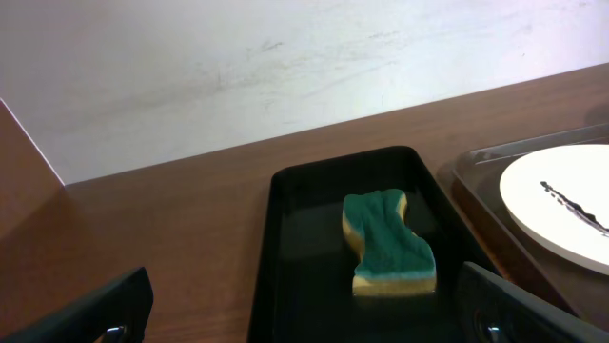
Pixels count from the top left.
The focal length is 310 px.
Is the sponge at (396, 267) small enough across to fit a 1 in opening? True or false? False.
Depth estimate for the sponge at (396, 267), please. 26.1 cm.
